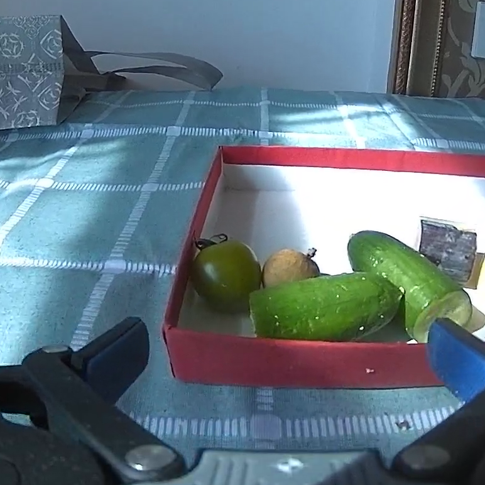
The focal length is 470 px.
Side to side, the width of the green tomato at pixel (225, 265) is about 3.4 cm.
